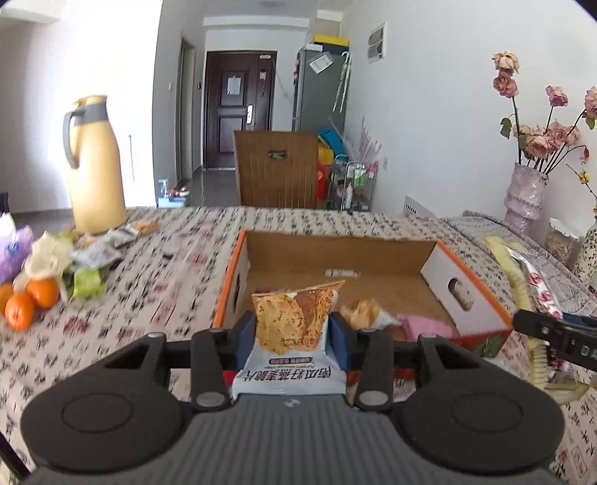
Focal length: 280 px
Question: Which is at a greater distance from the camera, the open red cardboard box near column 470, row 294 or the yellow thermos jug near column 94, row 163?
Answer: the yellow thermos jug

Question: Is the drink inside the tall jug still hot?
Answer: Can't tell from a photo, or whether it holds any drink

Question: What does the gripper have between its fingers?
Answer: A snack packet with white lower part

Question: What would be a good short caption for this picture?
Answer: Robot gripper at a cluttered dining table

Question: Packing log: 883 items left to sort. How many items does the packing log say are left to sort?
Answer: 883 items

